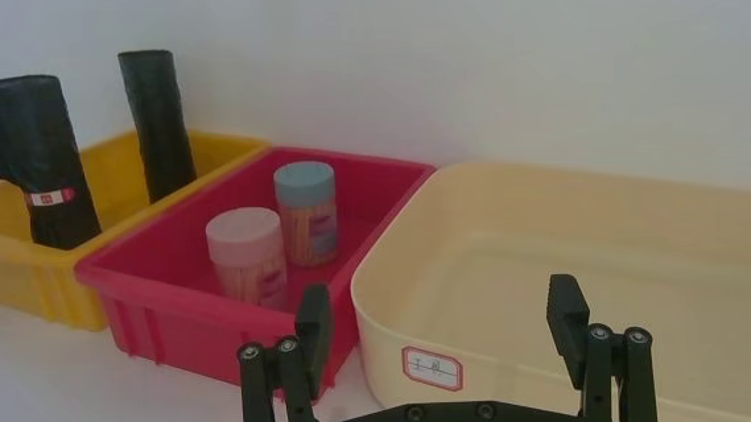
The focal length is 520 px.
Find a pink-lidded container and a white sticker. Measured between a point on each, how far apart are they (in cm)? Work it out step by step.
Pink-lidded container: pixel (244, 236), depth ≈ 34.0 cm
White sticker: pixel (429, 368), depth ≈ 25.5 cm
Offset in the image plane ≈ 13.3 cm
Depth offset = 34.0 - 25.5 = 8.5 cm
Total distance = sqrt(offset in the image plane^2 + depth offset^2) = sqrt(13.3^2 + 8.5^2) = 15.8 cm
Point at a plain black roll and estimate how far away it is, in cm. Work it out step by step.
Pixel: (148, 71)
Edges: (136, 127), (182, 117)
Size in the image = sqrt((182 - 136)^2 + (127 - 117)^2) = 47 px
Real size ≈ 4.1 cm
Distance = focal length * real size / size in the image = 520 * 4.1 / 47 = 45.4 cm
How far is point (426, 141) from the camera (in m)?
0.492
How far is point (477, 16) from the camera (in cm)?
43.2
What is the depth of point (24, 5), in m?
0.584
